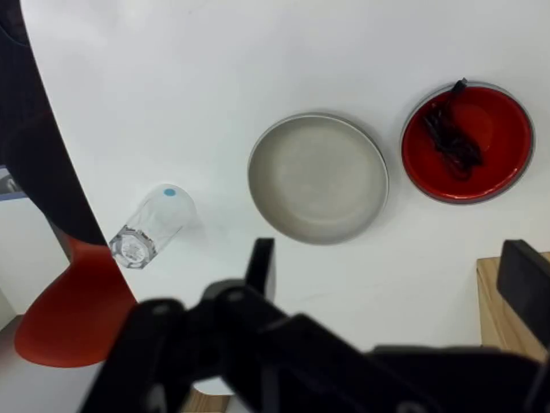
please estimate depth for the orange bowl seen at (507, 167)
22.0 in.
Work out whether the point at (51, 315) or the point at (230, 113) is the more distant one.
The point at (51, 315).
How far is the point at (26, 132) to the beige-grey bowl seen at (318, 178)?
30.3 in.
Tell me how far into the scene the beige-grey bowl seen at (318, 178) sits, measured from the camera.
27.1 in.
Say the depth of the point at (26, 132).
41.8 in.
